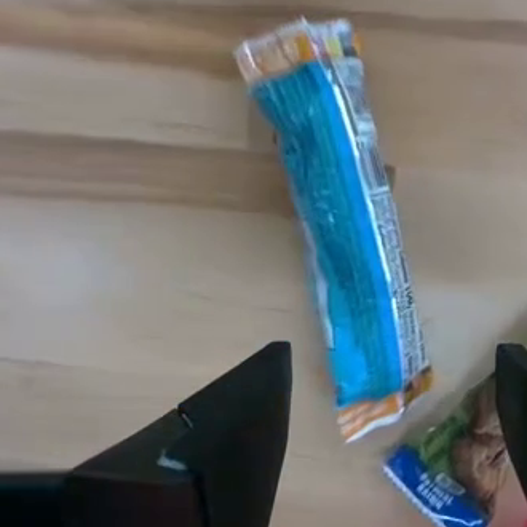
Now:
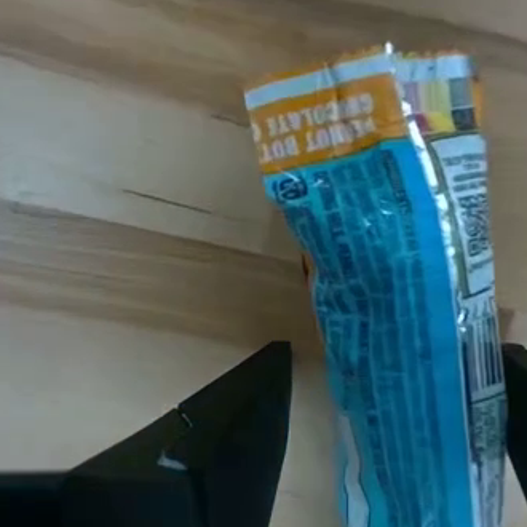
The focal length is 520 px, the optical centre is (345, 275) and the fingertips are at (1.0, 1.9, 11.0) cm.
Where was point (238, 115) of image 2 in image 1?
[224, 73]
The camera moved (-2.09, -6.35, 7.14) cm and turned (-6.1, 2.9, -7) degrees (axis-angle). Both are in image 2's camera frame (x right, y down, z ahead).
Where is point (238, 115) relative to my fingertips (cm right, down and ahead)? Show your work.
Same point in image 1: (224, 73)
Lens distortion: small
With the camera's turn undone = (224, 73) rotated by (6.1, -2.9, 7) degrees = (220, -13)
Disparity in y = -13 - 115 = -128 px
Pixels from centre = -13 - 275 = -288 px
Depth = (focal length × move down - pixels from centre × move ahead) / disparity = (520 × (-6.35) - (-288) × 7.14) / (-128) = (-3302 - (-2056.32)) / (-128) = -1245.68 / (-128) = 9.7 cm
Right of the camera = (x - centre x) × depth / focal length = (238 - 345) × 9.7 / 520 = -2.0 cm
Down from the camera = (y - centre y) × depth / focal length = (115 - 275) × 9.7 / 520 = -3.0 cm
From the fingertips = (right, down, depth) - fingertips = (-2.0, -3.0, 9.7) - (1.0, 1.9, 11.0) = (-3.0, -4.9, -1.3) cm
If I closed now, would that point be between the fingertips? no
